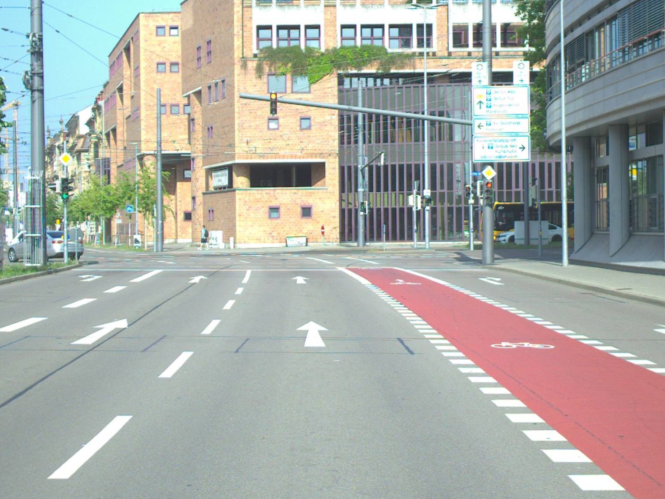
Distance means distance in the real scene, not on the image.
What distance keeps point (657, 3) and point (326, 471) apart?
32.0m

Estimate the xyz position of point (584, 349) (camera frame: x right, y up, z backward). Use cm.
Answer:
(318, -125, -1877)

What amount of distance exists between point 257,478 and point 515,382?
627cm

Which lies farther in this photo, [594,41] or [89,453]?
[594,41]

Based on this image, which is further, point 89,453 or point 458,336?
point 458,336

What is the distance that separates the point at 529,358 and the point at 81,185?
130ft

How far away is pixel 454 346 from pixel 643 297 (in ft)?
44.1

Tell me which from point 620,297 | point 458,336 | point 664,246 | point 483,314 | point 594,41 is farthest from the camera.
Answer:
point 594,41

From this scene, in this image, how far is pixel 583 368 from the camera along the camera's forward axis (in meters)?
16.1

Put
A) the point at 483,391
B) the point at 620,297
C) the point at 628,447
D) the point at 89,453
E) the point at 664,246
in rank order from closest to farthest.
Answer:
the point at 89,453 → the point at 628,447 → the point at 483,391 → the point at 620,297 → the point at 664,246

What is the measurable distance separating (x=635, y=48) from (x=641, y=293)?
37.7 ft

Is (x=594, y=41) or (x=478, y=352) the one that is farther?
(x=594, y=41)

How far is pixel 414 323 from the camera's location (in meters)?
23.1

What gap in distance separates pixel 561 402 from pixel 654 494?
431 cm

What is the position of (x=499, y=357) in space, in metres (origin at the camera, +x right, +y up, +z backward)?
(1.96, -1.26, -17.37)

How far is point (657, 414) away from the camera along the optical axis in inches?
477

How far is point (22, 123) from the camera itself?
3751cm

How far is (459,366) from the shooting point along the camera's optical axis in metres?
16.4

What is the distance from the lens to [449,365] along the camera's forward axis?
16379 millimetres

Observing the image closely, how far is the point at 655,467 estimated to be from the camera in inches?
365

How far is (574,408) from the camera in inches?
491

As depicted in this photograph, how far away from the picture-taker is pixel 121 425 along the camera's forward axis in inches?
437

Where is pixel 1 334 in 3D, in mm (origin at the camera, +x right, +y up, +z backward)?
(-4421, -1126, -19911)
